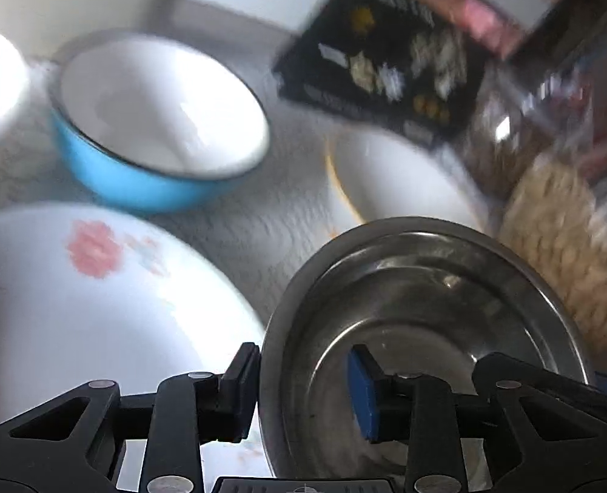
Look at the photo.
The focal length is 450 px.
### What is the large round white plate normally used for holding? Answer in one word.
Food

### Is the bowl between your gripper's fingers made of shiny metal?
Yes, it's shiny metal.

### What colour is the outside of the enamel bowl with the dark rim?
Light blue

### For this image, determine the depth of the white flower plate located at x=60, y=325. No need to be exact. Reply in plain English.
The white flower plate located at x=60, y=325 is at a depth of 203 mm.

